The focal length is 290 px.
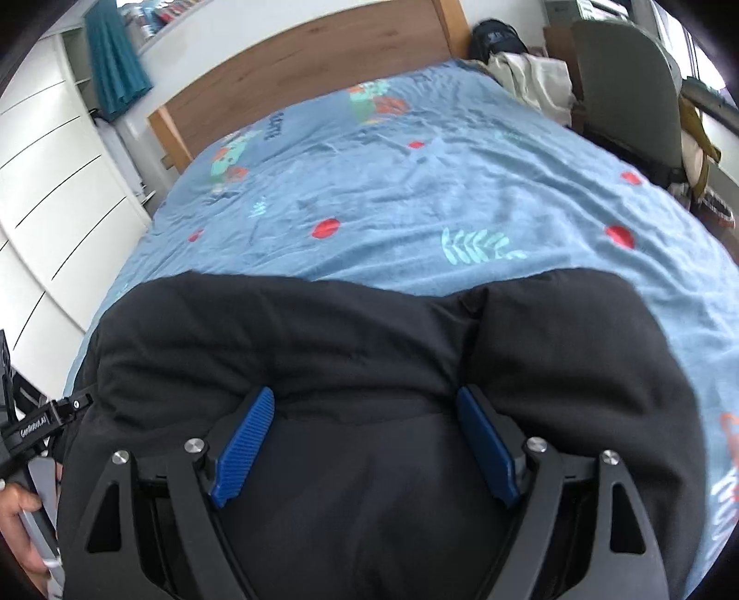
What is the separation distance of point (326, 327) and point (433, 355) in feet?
0.15

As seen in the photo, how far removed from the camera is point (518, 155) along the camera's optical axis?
0.37 m

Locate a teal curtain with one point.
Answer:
[115,64]

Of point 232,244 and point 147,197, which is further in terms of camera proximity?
point 147,197

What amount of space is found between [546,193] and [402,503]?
0.37 m

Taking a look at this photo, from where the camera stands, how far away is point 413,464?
9.6cm

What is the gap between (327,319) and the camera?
0.396 feet

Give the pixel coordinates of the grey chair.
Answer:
[637, 93]

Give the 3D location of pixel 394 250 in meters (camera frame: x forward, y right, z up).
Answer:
(0.299, 0.032, 0.064)

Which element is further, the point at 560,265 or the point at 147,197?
the point at 147,197

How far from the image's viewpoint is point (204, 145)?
3.564 feet

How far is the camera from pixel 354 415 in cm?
11.5

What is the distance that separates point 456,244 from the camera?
0.28 metres

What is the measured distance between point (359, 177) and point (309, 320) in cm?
40.7

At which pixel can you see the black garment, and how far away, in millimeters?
(323, 341), 119 millimeters

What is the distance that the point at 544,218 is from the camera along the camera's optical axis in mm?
262

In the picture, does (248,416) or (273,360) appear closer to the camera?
(248,416)

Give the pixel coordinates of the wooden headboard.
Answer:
(300, 64)

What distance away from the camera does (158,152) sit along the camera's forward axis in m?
1.12

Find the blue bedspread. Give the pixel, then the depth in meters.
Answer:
[415, 194], 0.362 meters

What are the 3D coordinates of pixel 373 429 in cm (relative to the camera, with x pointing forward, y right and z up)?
(11.1, 0.4, -5.0)

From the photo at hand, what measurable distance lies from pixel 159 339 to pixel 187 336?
17 mm
